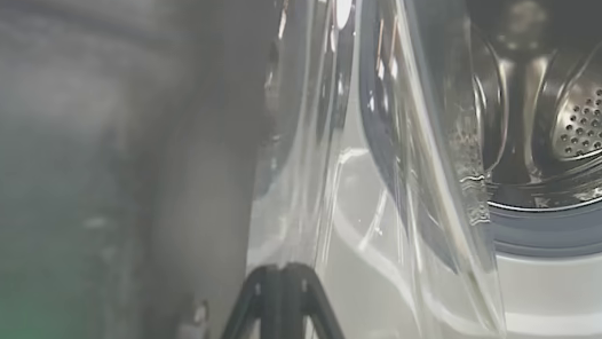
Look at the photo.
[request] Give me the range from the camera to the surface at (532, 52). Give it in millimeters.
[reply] 482
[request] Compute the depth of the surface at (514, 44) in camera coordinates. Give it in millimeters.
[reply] 484
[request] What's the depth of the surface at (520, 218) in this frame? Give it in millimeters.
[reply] 524
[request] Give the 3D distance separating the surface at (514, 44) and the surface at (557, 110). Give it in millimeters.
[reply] 72
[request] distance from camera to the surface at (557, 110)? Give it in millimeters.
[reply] 499
